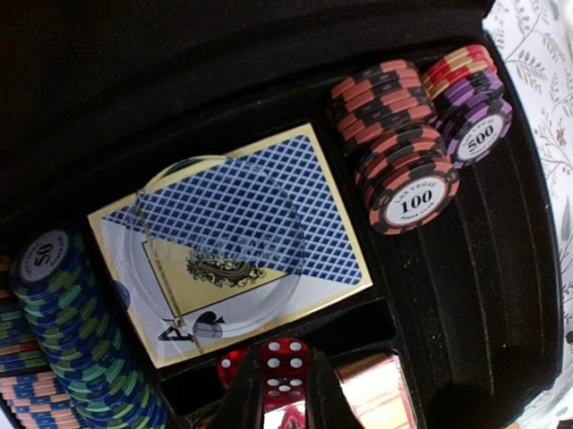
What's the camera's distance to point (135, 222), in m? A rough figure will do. Approx. 0.10 m
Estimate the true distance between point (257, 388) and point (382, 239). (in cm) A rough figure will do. Approx. 8 cm
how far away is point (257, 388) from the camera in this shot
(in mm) Approx. 68 mm
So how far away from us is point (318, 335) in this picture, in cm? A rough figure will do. Approx. 12 cm
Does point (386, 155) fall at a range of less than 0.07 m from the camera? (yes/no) No
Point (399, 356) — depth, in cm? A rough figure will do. Approx. 11 cm
